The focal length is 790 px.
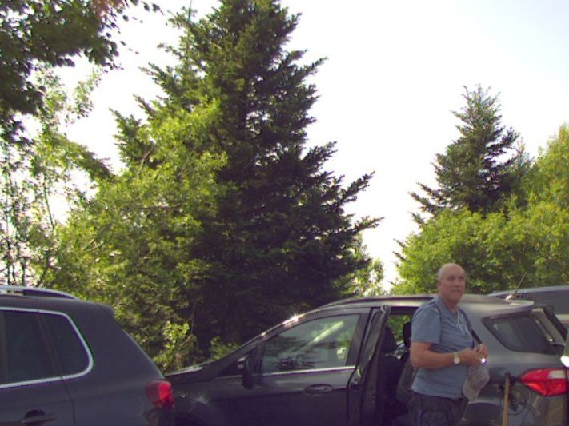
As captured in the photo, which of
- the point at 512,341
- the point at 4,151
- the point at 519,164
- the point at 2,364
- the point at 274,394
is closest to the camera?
the point at 2,364

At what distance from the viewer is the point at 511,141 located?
97.0 feet

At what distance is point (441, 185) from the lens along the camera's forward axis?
3006 centimetres

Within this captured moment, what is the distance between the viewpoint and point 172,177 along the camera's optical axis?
12.1 meters

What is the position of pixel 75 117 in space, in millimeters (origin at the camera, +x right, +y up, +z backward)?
(-3084, 1337, -12148)

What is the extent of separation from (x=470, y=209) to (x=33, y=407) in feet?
85.7

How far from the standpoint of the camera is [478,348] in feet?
15.4

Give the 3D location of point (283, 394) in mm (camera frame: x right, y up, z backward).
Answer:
(0, -1364, -6120)

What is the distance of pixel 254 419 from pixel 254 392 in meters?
0.21

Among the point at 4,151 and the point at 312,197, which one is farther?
the point at 312,197

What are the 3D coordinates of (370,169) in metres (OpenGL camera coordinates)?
(1.66, 0.79, -15.22)

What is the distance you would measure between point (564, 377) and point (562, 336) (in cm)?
113

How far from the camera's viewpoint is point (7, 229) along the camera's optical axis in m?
9.75

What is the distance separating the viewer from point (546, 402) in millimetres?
5263

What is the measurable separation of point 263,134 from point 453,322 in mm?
10327

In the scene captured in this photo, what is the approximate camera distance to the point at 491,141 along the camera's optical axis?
96.2ft

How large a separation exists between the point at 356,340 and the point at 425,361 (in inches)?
51.6

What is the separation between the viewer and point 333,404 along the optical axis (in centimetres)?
591

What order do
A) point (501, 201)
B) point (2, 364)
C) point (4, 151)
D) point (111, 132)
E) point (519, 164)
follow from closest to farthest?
1. point (2, 364)
2. point (4, 151)
3. point (111, 132)
4. point (501, 201)
5. point (519, 164)

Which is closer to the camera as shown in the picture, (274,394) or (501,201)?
(274,394)

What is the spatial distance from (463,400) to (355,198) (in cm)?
1088

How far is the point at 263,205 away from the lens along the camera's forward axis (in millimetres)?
16296

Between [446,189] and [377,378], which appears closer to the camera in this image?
[377,378]
